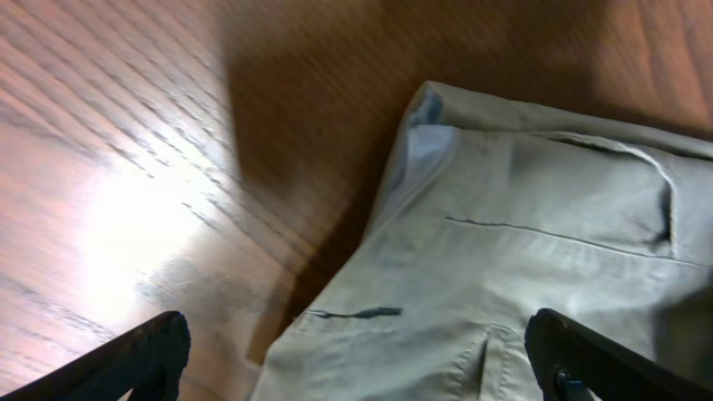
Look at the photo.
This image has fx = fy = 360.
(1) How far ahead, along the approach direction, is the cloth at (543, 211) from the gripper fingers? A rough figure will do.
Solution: Roughly 9 cm
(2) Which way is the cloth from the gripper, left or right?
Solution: Right
